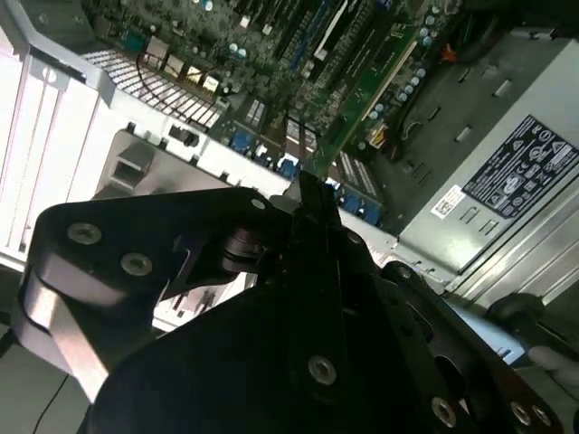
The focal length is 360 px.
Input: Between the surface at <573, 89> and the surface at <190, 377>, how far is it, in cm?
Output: 27.5 cm
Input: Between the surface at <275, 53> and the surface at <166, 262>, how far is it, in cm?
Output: 31.4 cm
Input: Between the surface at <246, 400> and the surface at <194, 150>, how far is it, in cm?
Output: 20.6 cm
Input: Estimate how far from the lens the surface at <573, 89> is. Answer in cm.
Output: 22.2 cm
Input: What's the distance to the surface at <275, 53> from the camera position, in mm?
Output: 344 mm
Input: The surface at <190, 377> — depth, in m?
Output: 0.060 m
